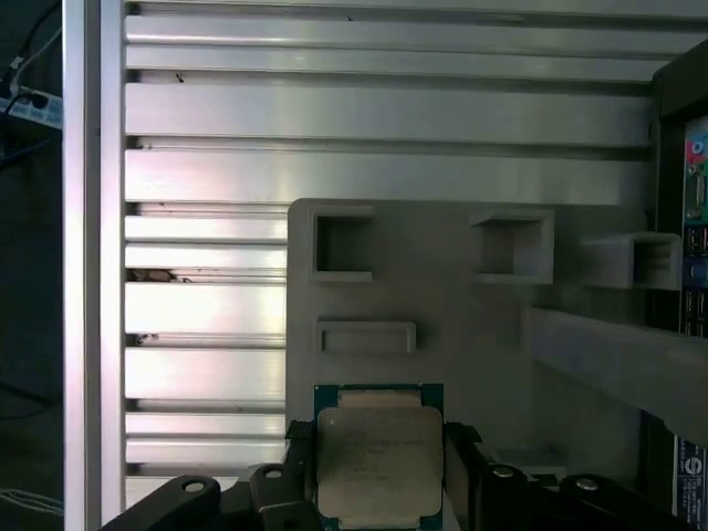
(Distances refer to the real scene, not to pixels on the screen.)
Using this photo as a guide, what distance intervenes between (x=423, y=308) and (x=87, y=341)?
0.665 ft

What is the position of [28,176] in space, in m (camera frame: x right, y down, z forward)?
(-0.772, -0.224, 1.025)

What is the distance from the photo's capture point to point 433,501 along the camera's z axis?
143mm

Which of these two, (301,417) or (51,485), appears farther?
(51,485)

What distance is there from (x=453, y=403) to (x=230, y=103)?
0.733ft

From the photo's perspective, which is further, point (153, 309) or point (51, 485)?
point (51, 485)

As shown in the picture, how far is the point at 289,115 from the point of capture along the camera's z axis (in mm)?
261

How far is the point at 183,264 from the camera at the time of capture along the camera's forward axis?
0.864 feet

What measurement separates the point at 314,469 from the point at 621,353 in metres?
0.12

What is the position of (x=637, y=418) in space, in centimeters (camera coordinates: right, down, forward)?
(17.4, 9.0, 26.5)

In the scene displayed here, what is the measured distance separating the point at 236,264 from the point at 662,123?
0.862 ft

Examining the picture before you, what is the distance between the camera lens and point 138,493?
0.866 ft

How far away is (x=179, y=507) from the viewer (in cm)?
9.3

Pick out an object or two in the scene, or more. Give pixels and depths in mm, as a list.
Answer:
- grey fixture plate (464,332): 261 mm
- cpu (378,459): 142 mm

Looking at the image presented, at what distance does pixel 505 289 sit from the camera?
26.1 cm

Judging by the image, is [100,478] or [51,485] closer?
[100,478]

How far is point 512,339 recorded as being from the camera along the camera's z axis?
0.26m

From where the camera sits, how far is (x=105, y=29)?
25.6 centimetres
